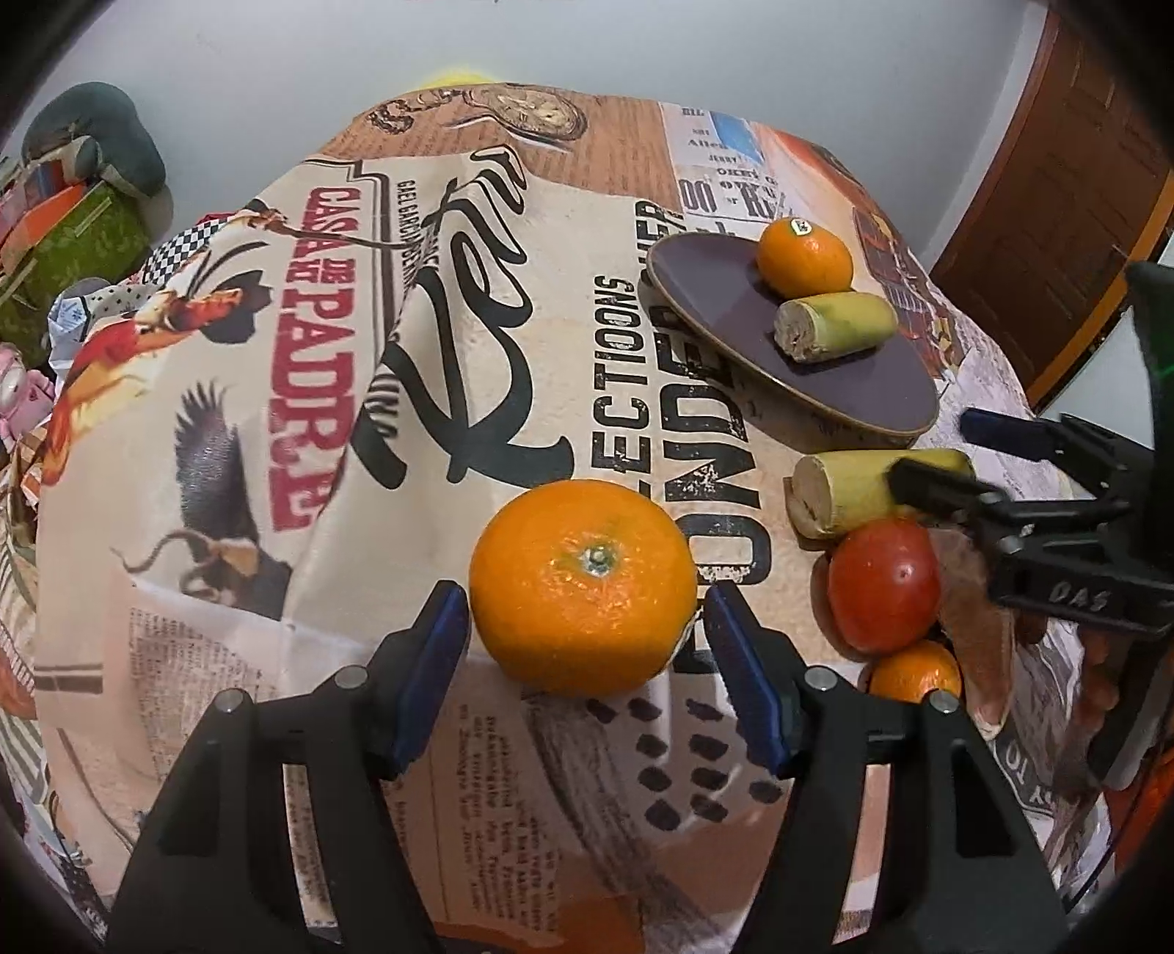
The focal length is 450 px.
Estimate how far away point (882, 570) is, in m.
0.123
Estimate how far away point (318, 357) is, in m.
0.166
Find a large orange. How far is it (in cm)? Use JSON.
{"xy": [580, 571], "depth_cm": 10.5}
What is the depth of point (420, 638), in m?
0.086
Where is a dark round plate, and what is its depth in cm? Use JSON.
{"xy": [882, 389], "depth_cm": 22.1}
